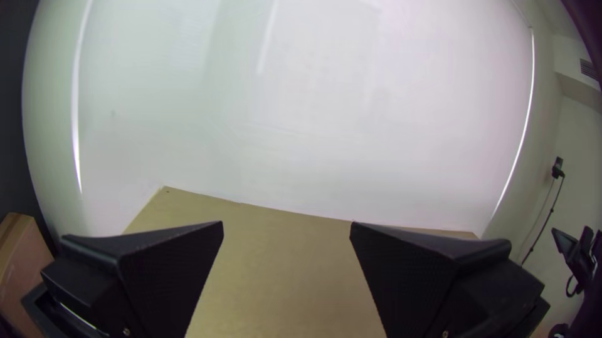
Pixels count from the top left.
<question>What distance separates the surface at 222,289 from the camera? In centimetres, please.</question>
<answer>30.8 cm</answer>
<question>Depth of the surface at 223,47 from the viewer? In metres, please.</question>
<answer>0.426 m</answer>
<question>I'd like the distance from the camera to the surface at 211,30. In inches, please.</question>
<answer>15.9 in</answer>
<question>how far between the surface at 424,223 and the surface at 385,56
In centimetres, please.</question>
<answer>58.8 cm</answer>
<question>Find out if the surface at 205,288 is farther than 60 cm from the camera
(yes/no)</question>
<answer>No</answer>
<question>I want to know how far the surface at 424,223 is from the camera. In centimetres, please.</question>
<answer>66.8 cm</answer>
